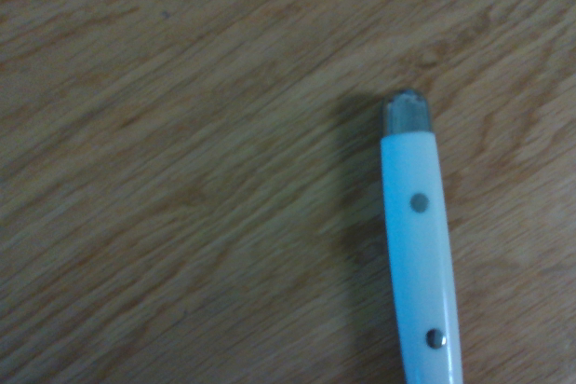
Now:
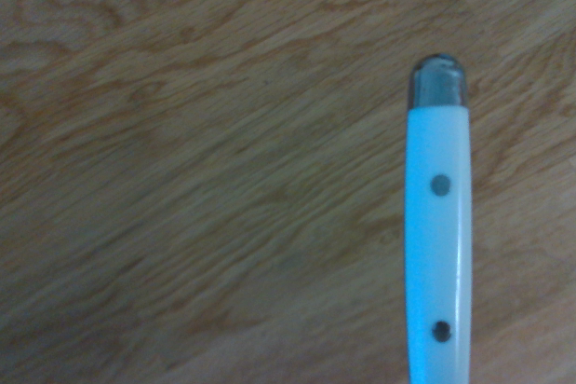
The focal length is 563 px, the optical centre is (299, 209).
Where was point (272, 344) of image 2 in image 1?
out of view
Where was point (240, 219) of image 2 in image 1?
[129, 236]
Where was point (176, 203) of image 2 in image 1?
[18, 216]
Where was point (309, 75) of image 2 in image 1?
[231, 3]
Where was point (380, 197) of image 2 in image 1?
[352, 190]
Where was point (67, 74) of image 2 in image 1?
out of view
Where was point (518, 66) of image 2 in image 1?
out of view
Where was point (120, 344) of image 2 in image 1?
out of view
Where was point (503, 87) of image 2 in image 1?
[526, 17]
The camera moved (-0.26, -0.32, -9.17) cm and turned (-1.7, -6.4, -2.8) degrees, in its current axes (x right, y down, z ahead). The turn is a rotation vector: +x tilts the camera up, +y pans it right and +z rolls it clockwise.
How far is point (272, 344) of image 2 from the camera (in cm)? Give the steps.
Same point in image 1: out of view, so can't triangulate
Depth ≈ 24.6 cm
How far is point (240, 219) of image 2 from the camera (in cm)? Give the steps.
Same point in image 1: (129, 236)
Lens distortion: small
Corrected for the turn = (129, 236) rotated by (1.7, 6.4, 2.8) degrees = (195, 212)
Parallax in x = 195 - 240 = -45 px
Pixels from centre = 195 - 299 = -104 px
Depth = (focal length · move right - pixels from centre · move ahead) / parallax = (563 · (-0.26) - (-104) · (-9.17)) / (-45) = (-146.38 - 953.68) / (-45) = -1100.06 / (-45) = 24.4 cm
